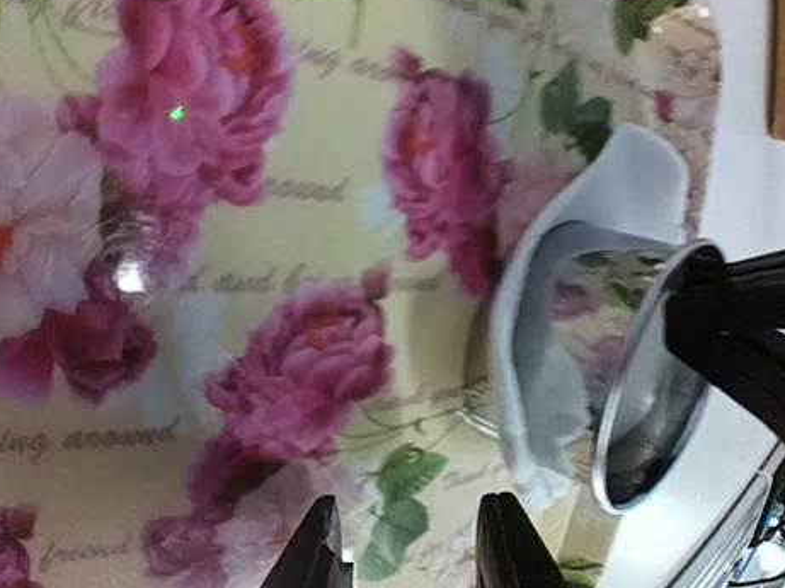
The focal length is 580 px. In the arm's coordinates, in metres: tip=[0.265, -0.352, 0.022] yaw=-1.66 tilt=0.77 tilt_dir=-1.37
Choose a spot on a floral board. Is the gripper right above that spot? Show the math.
Floral board: pixel (244, 92)
Where the gripper would land: (367, 475)
Error right in the picture ~ -0.018 m
Error up in the picture ~ 0.073 m
Picture right, in the arm's axes = (cos(yaw), sin(yaw)) = (cos(-1.66), sin(-1.66)) = (-0.089, -0.996)
Picture up, in the arm's axes = (-sin(yaw), cos(yaw)) = (0.996, -0.089)
Move = error right * picture right + error up * picture up = -0.018 * (-0.089, -0.996) + 0.073 * (0.996, -0.089) = (0.074, 0.011) m
New position = tip + move = (0.265, -0.352) + (0.074, 0.011) = (0.339, -0.341) m
Length of the move = sqrt(0.074**2 + 0.011**2) = 0.075 m
Lined up (within 0.02 m)? 0.075 >= 0.02, so no
